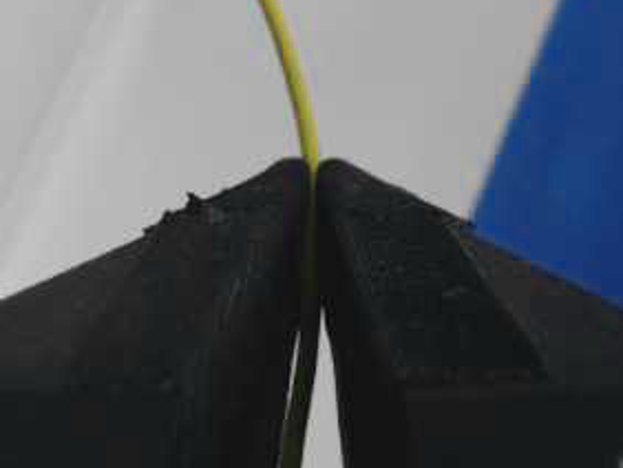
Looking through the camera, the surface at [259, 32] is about 27.8 cm away.
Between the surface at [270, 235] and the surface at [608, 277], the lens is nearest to the surface at [270, 235].
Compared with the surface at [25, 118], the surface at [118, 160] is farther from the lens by 3.7 cm.
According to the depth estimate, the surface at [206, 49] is 27.5 cm from the camera.
